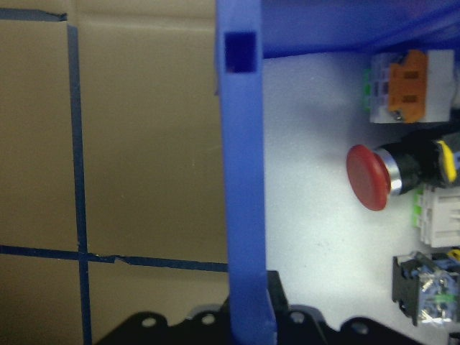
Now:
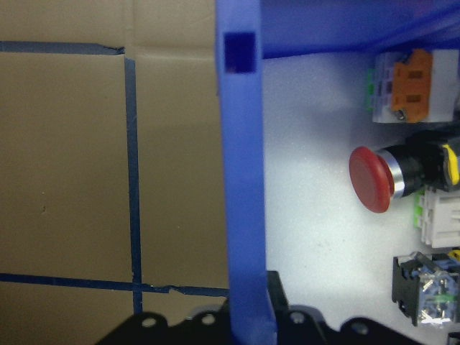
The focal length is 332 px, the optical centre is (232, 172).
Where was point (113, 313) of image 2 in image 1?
[59, 283]
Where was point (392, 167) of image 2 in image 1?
moved
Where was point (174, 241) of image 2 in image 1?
[119, 211]
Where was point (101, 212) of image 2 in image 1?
[46, 180]
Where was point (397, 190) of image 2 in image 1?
moved
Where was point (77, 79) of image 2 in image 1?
[22, 44]
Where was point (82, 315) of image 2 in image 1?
[27, 284]
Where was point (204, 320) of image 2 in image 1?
on the gripper
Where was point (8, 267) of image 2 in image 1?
out of view
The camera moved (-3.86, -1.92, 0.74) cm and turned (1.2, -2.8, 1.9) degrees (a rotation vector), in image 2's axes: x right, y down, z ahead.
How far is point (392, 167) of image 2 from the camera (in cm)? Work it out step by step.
Same point in image 1: it moved, so can't triangulate
Depth ≈ 22.8 cm
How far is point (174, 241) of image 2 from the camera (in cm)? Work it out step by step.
Same point in image 1: (119, 211)
Lens distortion: small
With the camera's turn undone = (119, 211) rotated by (-1.2, 2.8, -1.9) degrees = (138, 221)
Disparity in x = 138 − 174 = -36 px
Pixels from centre = 138 − 232 = -94 px
Depth = (focal length × move right − pixels from centre × move ahead) / disparity = (332 × (-3.86) − (-94) × 0.74) / (-36) = (-1281.52 − (-69.56)) / (-36) = -1211.96 / (-36) = 33.7 cm
